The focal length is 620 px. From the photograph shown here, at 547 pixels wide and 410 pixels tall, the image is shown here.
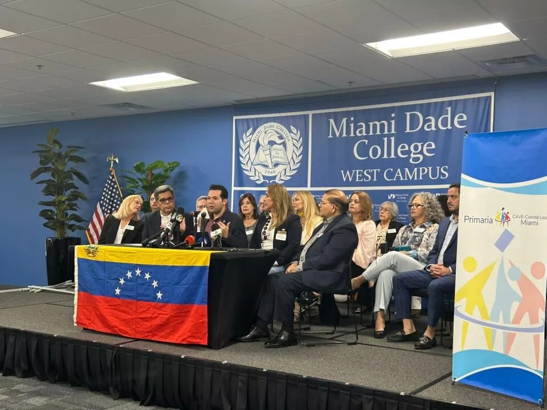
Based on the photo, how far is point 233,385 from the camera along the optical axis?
3893 millimetres

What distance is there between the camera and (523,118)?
6.49m

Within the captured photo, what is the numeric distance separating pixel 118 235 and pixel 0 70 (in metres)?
2.33

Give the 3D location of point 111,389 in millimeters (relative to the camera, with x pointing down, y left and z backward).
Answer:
(1315, 1153, -4395)

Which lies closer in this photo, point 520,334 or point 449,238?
point 520,334

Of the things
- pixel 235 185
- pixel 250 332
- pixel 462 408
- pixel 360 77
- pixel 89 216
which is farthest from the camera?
pixel 89 216

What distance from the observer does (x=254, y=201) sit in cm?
653

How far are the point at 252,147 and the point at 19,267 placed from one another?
5293 mm

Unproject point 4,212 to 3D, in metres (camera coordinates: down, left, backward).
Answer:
(0.14, 4.96, -11.38)

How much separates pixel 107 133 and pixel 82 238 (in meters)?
1.80

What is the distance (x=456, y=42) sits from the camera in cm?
559

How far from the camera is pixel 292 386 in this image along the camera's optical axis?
3686mm

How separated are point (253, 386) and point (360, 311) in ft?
7.07

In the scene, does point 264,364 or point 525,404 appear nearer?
point 525,404

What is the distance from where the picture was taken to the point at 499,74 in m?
6.51

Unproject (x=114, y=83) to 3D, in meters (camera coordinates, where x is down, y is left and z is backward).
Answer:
(-1.50, 1.96, -7.64)

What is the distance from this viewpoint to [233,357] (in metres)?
4.12

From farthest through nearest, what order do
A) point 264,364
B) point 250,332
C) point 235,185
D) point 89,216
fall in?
1. point 89,216
2. point 235,185
3. point 250,332
4. point 264,364

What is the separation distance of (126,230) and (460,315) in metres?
3.91

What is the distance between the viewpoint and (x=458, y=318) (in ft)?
11.4

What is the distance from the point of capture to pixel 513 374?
3.25 m

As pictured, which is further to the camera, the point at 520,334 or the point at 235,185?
the point at 235,185

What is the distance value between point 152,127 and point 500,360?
721cm
